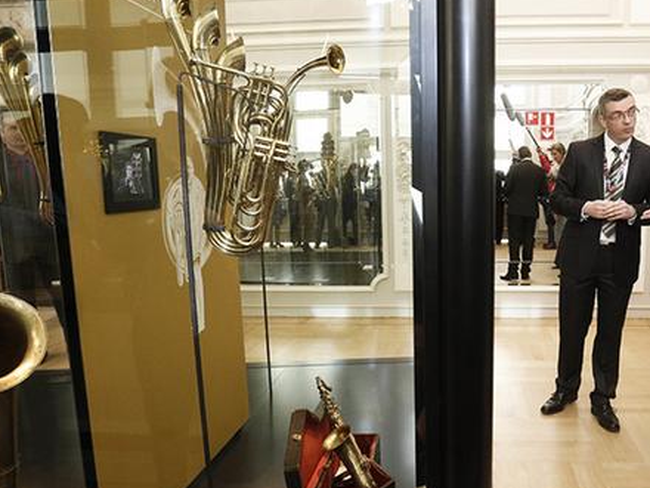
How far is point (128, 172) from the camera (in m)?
1.379
